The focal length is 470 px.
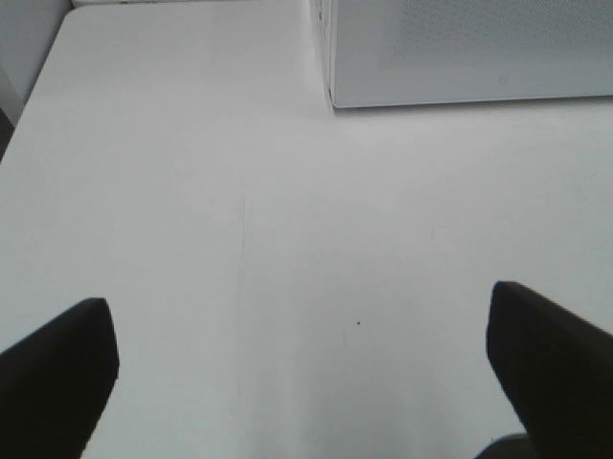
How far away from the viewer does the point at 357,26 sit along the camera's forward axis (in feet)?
1.437

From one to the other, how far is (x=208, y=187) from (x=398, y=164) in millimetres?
198

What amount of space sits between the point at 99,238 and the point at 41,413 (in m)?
0.386

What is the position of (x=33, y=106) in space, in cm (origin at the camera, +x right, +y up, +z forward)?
(-31.3, 11.8, 55.1)

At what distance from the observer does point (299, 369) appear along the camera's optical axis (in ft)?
1.227

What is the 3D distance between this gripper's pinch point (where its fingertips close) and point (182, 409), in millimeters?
281

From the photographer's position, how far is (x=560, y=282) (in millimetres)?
413

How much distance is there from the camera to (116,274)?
425mm

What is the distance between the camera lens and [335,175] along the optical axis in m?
0.486

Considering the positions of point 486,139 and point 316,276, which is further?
point 486,139

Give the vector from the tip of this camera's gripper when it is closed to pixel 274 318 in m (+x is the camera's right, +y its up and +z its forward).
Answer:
(-0.026, -0.061, 0.278)

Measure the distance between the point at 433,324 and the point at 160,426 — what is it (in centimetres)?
22.6

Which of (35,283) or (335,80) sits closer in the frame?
(35,283)

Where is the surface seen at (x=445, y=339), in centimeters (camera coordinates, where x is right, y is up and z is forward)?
(11.4, -10.7, 38.6)

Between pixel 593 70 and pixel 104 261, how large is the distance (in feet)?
1.719

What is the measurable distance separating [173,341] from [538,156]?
0.401 metres

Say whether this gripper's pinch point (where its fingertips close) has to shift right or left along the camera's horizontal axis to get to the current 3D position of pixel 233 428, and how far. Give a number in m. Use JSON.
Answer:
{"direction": "left", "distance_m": 0.052}

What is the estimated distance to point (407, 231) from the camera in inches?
17.55

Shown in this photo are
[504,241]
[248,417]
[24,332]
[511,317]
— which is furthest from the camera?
[504,241]

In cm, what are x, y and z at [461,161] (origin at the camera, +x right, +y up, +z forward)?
(16.3, 5.0, 49.4)

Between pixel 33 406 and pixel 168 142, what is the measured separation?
45.4 centimetres

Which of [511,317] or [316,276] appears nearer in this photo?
[511,317]

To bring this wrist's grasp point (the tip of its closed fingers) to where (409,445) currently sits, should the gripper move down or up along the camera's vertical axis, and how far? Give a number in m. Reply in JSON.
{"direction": "down", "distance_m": 0.138}

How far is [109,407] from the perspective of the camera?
0.358 m

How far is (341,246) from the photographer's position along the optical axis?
43.9 centimetres

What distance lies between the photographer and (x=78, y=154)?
1.668 ft

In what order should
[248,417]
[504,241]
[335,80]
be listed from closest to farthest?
[248,417] < [504,241] < [335,80]
